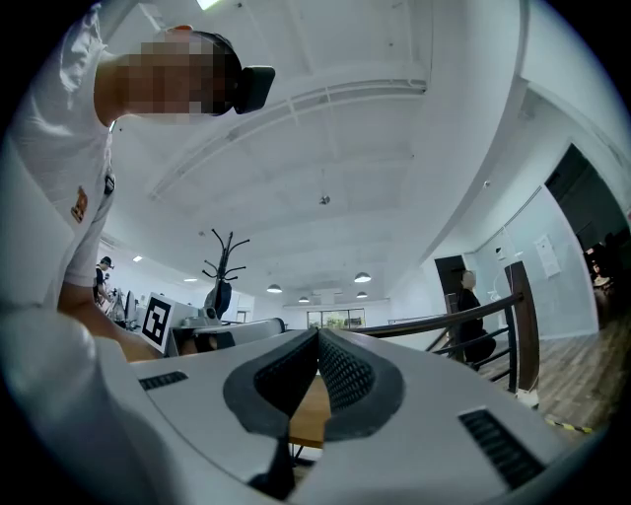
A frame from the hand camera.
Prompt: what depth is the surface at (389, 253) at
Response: 5.85 m

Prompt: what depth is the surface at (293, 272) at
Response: 6.97 m

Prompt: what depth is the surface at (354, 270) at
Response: 6.99 m

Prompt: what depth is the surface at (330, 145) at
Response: 2.38 m

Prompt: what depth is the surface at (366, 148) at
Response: 2.40 m

